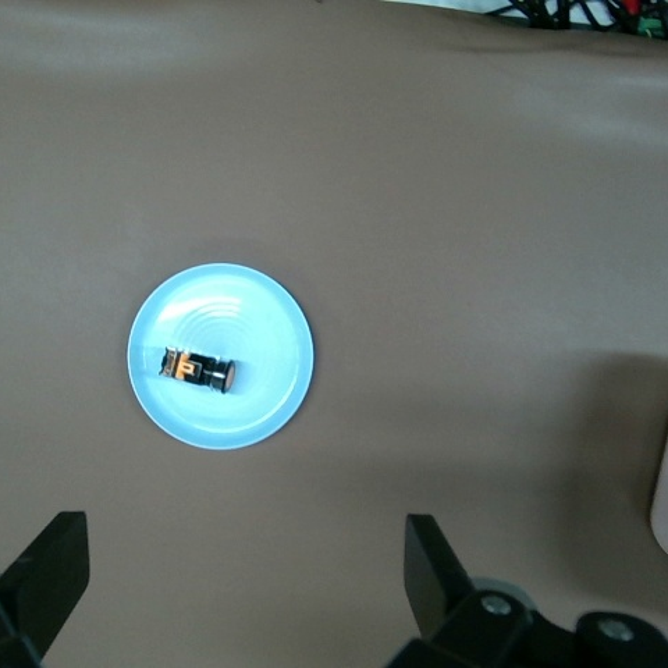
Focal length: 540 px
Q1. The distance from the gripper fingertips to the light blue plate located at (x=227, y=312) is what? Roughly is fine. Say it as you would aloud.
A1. three hundred ninety-eight millimetres

